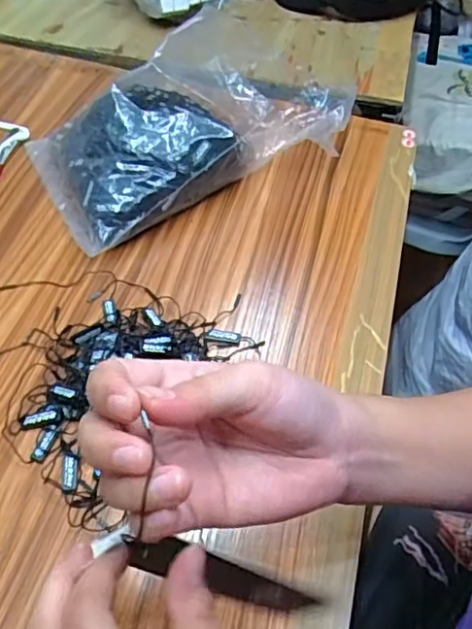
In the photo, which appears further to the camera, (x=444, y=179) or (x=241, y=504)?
(x=444, y=179)

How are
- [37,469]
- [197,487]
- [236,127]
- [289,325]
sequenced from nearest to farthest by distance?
[197,487]
[37,469]
[289,325]
[236,127]

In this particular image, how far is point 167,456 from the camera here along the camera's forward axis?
0.238 meters

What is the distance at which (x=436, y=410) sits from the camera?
0.321 meters

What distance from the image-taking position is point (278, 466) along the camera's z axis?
0.815 ft

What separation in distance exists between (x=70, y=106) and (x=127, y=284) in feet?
0.986

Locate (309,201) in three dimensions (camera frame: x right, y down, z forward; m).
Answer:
(0.074, -0.115, 0.572)

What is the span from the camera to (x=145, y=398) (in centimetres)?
20.7

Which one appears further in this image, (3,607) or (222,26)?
(222,26)

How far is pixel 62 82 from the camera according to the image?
69.0cm

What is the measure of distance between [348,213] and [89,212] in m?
0.247

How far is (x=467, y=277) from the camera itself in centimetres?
90.0

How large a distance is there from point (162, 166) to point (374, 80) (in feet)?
1.065

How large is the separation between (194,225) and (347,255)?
0.149 metres

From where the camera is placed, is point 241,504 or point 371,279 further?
point 371,279

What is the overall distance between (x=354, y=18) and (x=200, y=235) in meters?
0.459

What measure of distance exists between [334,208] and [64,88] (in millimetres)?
365

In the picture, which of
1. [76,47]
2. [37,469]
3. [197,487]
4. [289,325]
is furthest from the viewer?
[76,47]

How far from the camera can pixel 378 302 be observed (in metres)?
0.497

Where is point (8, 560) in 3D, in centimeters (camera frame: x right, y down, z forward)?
(-14.1, 15.2, 36.2)

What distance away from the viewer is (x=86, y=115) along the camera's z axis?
0.523m

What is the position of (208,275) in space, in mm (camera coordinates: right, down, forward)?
(-24, -35, 510)

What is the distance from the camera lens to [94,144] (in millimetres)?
512
